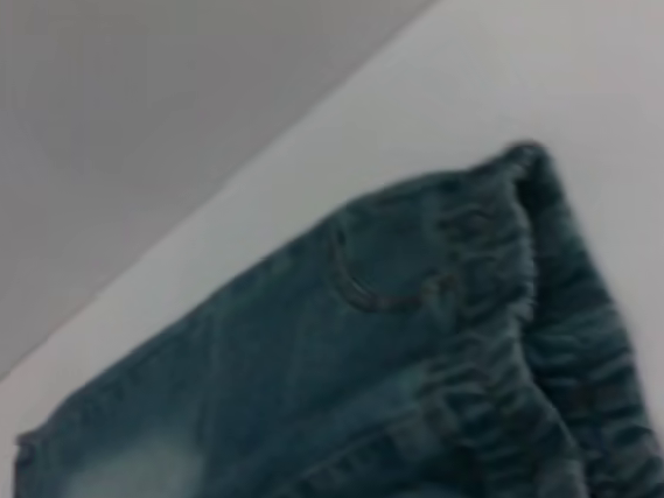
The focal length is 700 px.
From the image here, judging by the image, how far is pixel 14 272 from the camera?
597mm

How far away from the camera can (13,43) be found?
16.85 inches

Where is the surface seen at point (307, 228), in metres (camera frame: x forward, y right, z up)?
(0.447, -0.016, 0.013)

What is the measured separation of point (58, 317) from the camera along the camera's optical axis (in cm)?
65.6

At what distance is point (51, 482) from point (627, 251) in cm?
46.3

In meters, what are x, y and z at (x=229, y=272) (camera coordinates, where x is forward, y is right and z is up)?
(0.492, -0.071, -0.016)

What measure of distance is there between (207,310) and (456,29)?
0.805 ft

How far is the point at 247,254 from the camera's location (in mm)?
485

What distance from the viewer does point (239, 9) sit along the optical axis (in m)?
0.433

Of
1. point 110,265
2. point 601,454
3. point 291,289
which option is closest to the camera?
point 601,454

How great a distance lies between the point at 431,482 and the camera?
285 millimetres

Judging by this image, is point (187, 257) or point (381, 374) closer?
point (381, 374)

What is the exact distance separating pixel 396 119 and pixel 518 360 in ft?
0.683

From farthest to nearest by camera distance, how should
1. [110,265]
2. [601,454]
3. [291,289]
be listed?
[110,265], [291,289], [601,454]

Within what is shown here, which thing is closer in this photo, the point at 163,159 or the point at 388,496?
the point at 388,496

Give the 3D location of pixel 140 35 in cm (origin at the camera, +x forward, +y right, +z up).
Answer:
(43.7, -11.6, 13.0)

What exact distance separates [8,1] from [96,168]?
140mm

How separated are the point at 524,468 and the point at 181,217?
382mm

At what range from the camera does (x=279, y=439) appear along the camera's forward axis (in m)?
0.338

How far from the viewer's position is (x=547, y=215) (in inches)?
12.26

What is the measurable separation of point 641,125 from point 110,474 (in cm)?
40.2

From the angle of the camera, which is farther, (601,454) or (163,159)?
(163,159)

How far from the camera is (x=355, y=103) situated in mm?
470
